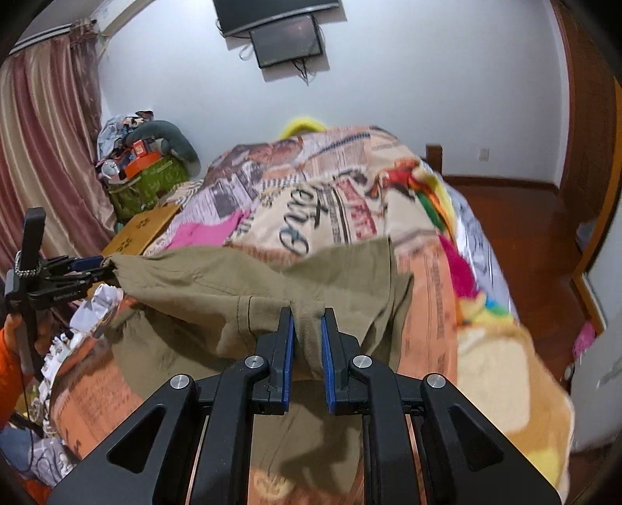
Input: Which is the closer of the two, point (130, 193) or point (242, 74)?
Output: point (242, 74)
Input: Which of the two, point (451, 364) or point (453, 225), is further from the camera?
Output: point (453, 225)
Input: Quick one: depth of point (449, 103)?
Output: 1.067 metres
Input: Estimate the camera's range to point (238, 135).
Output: 1.474 metres
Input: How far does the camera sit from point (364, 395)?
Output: 0.065 metres
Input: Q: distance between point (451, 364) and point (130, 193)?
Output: 1.914 metres
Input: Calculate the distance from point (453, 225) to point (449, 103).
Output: 1.317 metres
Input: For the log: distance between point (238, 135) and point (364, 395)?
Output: 1.733 metres
